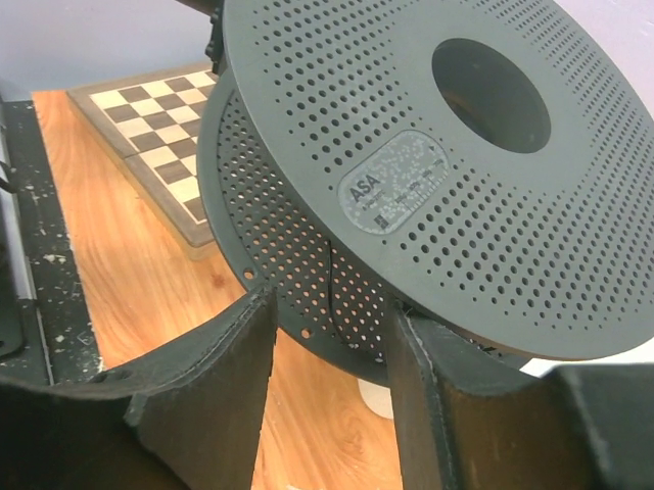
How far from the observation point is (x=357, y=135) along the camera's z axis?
0.122 m

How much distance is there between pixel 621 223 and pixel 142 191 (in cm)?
44.6

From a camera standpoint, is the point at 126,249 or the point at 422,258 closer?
the point at 422,258

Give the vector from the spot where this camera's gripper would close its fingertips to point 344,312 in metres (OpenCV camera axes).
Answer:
(0.006, 0.009, 0.020)

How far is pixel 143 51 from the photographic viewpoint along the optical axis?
624mm

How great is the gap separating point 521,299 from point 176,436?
0.307 ft

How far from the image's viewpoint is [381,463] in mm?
363

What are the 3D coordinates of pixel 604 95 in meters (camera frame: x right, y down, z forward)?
(0.123, -0.066, 0.187)

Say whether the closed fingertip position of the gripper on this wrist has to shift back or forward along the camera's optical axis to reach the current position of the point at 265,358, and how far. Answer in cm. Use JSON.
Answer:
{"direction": "back", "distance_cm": 2.1}

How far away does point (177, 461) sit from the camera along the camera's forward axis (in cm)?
6.6

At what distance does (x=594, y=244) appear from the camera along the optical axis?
14.1 cm

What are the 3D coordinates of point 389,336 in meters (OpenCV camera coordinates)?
(0.019, 0.027, 0.131)

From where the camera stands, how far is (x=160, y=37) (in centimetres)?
62.1

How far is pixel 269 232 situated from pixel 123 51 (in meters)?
0.573

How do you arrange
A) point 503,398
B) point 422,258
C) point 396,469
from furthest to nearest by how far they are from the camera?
point 396,469 → point 422,258 → point 503,398

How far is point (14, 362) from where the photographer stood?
35.2cm

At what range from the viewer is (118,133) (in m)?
0.506

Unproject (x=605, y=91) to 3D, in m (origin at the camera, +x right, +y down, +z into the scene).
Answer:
(0.125, -0.069, 0.188)

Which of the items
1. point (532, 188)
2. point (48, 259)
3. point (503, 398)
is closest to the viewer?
point (503, 398)

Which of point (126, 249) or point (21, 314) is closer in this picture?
point (21, 314)

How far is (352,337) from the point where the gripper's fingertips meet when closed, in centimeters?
2.6

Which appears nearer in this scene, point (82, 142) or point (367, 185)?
point (367, 185)

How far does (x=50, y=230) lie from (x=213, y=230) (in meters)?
0.373

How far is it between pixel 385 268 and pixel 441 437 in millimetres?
51

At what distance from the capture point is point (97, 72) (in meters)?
0.620

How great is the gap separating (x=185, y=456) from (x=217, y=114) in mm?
147

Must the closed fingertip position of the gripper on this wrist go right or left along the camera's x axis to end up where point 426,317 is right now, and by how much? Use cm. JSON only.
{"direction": "right", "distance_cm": 2.4}
